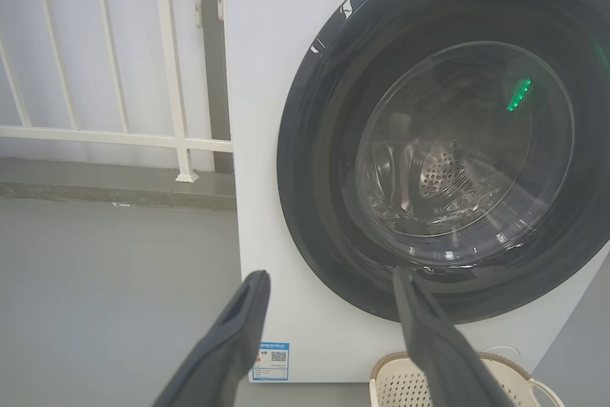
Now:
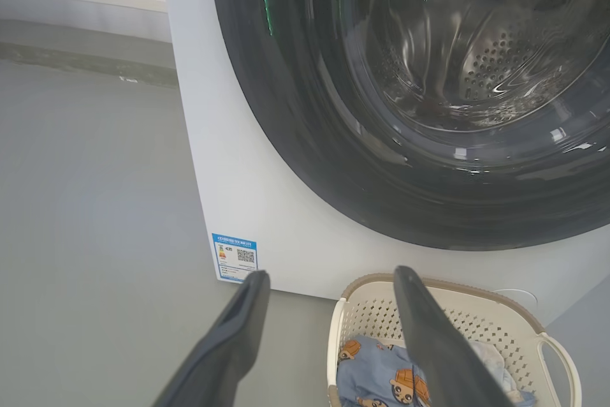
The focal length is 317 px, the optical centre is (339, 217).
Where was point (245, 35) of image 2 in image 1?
[298, 204]
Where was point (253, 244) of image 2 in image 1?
[286, 345]
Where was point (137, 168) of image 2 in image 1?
[146, 288]
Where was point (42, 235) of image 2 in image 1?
[68, 368]
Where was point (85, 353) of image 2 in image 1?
out of view
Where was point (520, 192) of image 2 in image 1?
[488, 274]
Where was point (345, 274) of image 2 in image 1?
[363, 359]
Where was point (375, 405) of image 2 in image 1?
out of view
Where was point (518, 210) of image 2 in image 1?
[489, 287]
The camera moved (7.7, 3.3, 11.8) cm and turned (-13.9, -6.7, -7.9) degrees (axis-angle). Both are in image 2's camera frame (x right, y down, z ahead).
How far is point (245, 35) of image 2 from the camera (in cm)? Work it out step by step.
Same point in image 1: (298, 204)
Lens distortion: small
Without the rotation = (298, 204) rotated by (13.9, 6.7, 7.9) degrees = (342, 122)
Disparity in x = 342 - 245 = 97 px
Pixels from centre = 342 - 339 = 3 px
Depth = (focal length · move right - pixels from centre · move ahead) / disparity = (317 · 7.7 - 3 · 11.8) / 97 = (2440.9 - 35.4) / 97 = 2405.5 / 97 = 24.8 cm
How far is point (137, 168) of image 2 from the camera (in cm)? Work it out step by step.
Same point in image 1: (146, 288)
Lens distortion: small
Without the rotation = (146, 288) rotated by (13.9, 6.7, 7.9) degrees = (194, 186)
Disparity in x = 194 - 137 = 57 px
Pixels from centre = 194 - 339 = -145 px
Depth = (focal length · move right - pixels from centre · move ahead) / disparity = (317 · 7.7 - (-145) · 11.8) / 57 = (2440.9 - (-1711)) / 57 = 4151.9 / 57 = 72.8 cm
